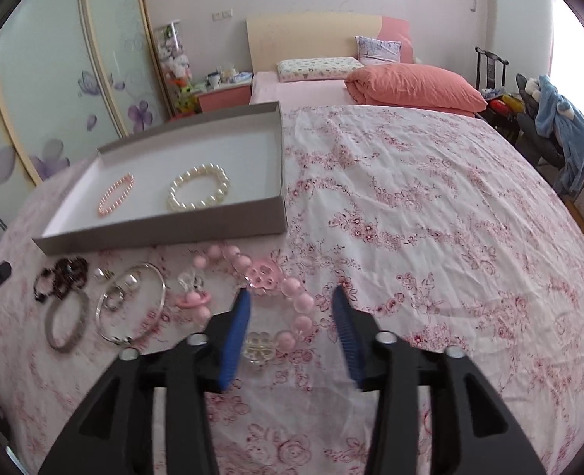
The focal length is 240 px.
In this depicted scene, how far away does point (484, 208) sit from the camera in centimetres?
17.5

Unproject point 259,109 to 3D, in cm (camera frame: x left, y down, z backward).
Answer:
(4.3, -17.0, -28.3)

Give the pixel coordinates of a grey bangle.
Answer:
[66, 322]

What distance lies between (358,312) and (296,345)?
4.8cm

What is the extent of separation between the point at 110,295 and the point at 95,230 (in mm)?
57

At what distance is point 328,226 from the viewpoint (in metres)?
0.174

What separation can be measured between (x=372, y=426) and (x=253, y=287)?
0.360ft

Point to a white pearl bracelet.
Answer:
(199, 189)

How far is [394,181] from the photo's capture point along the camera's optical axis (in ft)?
0.670

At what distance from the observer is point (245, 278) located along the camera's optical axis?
6.03 inches

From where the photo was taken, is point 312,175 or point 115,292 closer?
point 115,292

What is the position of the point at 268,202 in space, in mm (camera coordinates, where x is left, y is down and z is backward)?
(15, -22, -149)

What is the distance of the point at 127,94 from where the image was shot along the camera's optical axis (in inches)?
46.36

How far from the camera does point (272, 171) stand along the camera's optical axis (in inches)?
8.85

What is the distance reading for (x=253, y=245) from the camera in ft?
0.557

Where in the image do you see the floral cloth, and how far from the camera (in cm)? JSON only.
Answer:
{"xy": [428, 214], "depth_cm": 17.5}

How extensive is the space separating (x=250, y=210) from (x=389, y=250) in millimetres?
99

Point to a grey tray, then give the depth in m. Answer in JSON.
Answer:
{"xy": [168, 229], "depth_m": 0.161}

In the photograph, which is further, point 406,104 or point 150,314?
point 406,104

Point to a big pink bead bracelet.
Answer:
[271, 291]

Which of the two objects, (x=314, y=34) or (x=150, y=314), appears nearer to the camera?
(x=150, y=314)

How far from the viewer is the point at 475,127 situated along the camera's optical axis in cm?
29.9

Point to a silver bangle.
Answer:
(132, 303)
